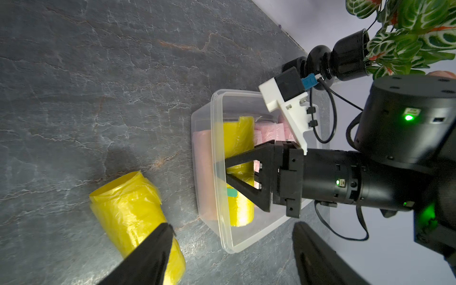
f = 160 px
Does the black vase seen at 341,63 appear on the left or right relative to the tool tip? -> Right!
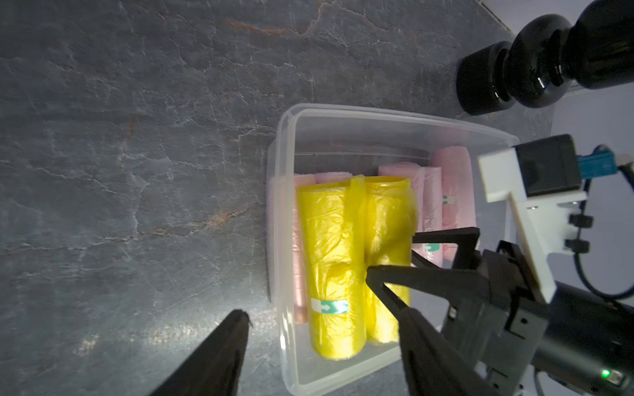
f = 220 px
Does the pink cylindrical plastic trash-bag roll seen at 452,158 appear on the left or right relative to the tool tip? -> Right!
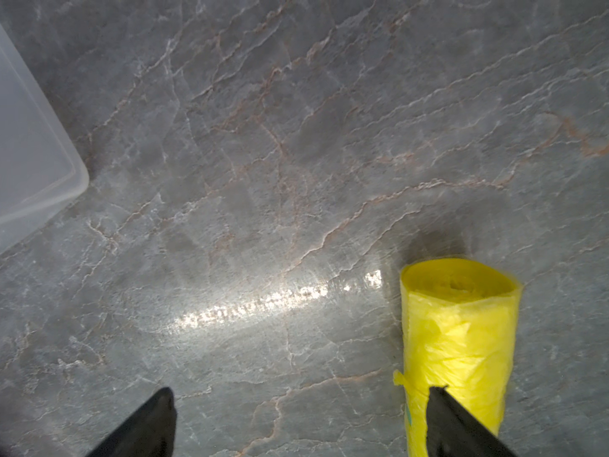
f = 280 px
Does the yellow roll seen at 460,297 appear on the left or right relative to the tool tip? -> Right!
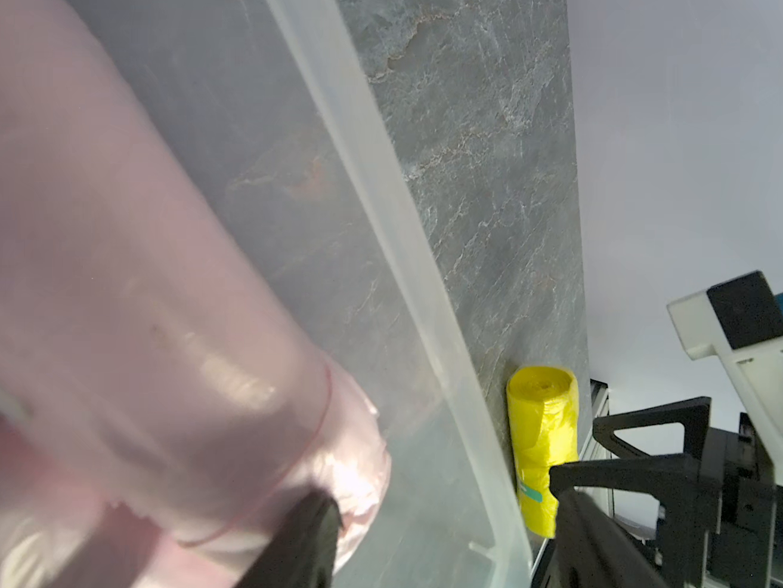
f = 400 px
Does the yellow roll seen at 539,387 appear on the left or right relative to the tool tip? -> Right!
